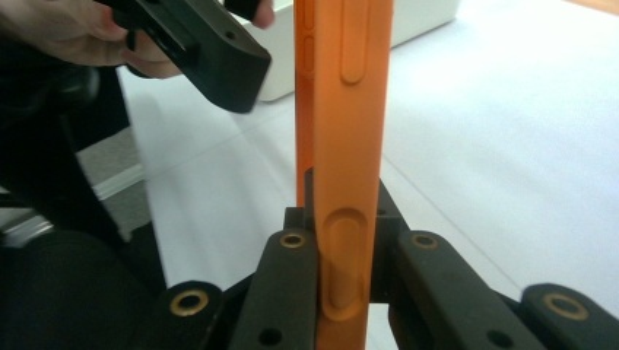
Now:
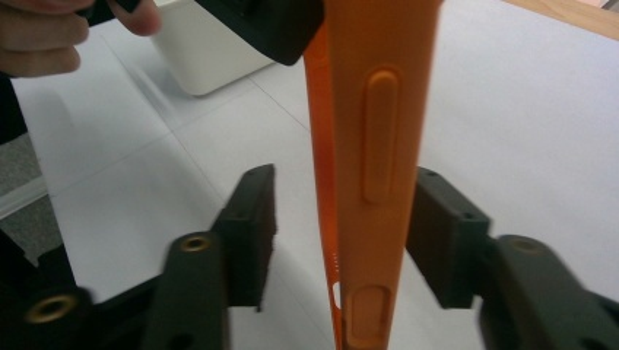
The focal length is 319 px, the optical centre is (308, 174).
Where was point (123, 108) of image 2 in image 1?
[204, 110]
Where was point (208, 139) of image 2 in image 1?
[272, 139]
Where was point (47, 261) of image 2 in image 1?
[138, 235]
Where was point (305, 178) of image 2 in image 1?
hidden
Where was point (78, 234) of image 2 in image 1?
[164, 212]
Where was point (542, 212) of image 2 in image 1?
[604, 229]
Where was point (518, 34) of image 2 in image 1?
[601, 40]
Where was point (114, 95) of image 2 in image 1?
[198, 99]
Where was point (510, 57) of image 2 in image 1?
[586, 66]
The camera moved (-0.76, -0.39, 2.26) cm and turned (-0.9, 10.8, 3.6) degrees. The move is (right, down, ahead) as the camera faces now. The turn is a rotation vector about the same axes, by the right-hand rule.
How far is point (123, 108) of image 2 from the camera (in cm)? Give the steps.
Match in image 1: (204, 110)
Lens distortion: small
Without the rotation = (204, 110) rotated by (0.9, -10.8, -3.6) degrees = (127, 108)
Shift in x = 127 - 123 = 4 px, too small to triangulate
Depth ≈ 30.9 cm
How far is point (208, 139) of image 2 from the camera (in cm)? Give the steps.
Match in image 1: (272, 139)
Lens distortion: small
Without the rotation = (272, 139) rotated by (0.9, -10.8, -3.6) degrees = (206, 137)
Shift in x = 206 - 208 = -2 px, too small to triangulate
Depth ≈ 27.6 cm
